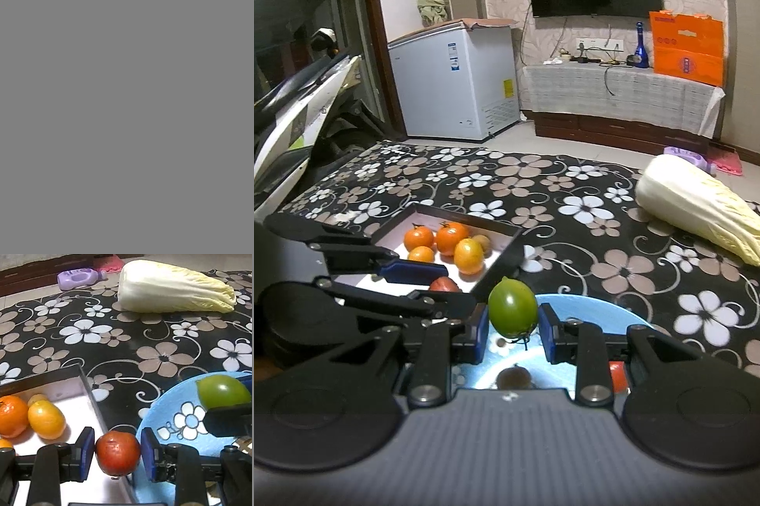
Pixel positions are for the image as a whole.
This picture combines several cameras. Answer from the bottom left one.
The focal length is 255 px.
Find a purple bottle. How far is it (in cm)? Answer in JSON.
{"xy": [80, 278], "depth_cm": 154.8}
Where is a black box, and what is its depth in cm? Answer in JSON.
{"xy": [10, 389], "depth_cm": 24.5}
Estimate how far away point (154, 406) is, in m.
0.225
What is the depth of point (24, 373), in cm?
31.7
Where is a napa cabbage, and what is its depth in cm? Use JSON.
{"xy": [173, 288], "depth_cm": 36.9}
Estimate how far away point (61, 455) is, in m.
0.106
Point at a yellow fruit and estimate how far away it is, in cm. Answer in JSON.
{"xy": [46, 417], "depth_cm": 22.1}
